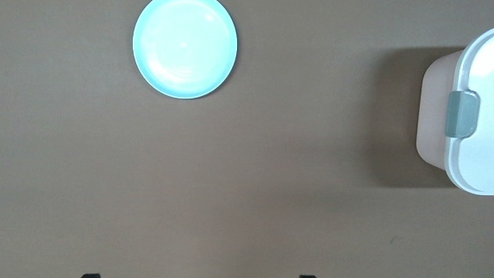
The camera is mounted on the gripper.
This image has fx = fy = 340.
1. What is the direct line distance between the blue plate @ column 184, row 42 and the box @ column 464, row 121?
Looks like 45.5 cm.
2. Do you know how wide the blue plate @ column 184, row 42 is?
Something like 18.5 cm.
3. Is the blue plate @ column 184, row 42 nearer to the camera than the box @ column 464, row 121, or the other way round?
The box is closer to the camera.
